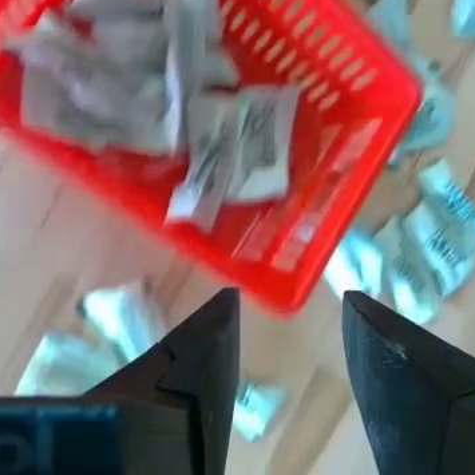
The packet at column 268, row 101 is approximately 0.026 metres in width.
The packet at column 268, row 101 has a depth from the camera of 0.212 metres.
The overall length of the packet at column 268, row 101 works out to 0.057 metres.
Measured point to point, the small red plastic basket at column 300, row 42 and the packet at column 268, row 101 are 0.033 metres apart.
